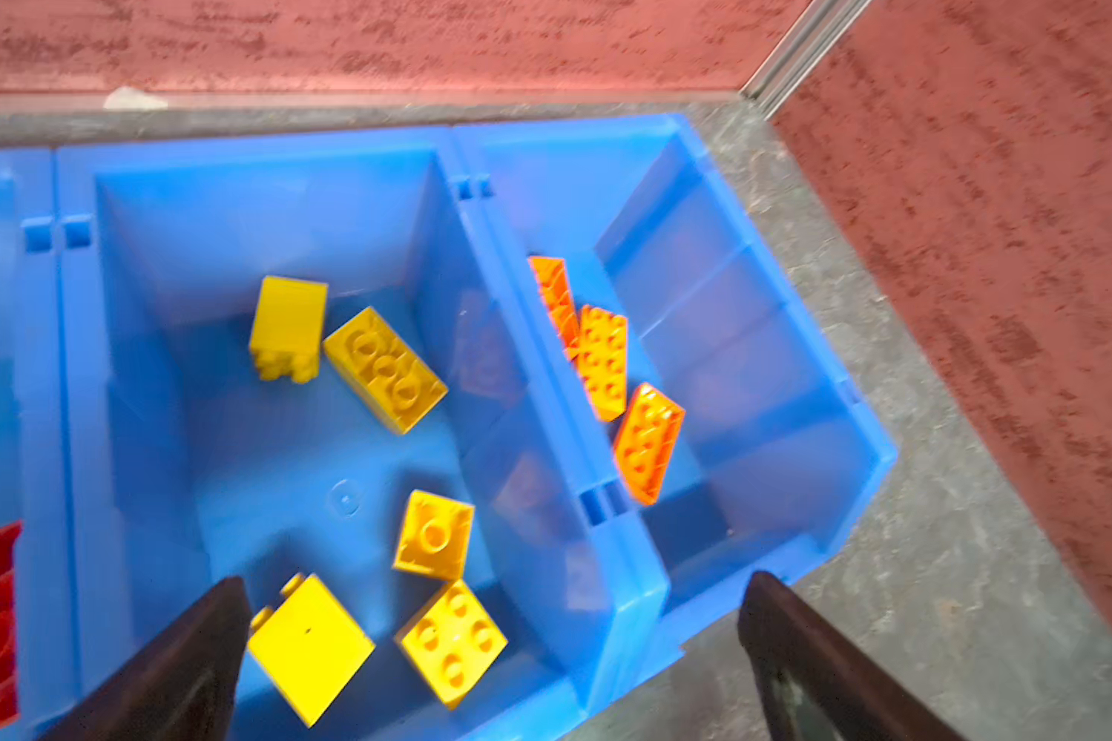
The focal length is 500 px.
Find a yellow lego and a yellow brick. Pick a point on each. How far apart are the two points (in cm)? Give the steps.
Yellow lego: pixel (309, 644), depth ≈ 19.9 cm
Yellow brick: pixel (452, 641), depth ≈ 20.7 cm
Offset in the image plane ≈ 5.6 cm
Depth offset = 20.7 - 19.9 = 0.8 cm
Straight-line distance = √(offset in the image plane² + depth offset²) = √(5.6² + 0.8²) = 5.7 cm
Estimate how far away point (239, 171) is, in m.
0.204
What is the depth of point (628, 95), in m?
0.496
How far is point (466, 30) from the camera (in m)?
0.400
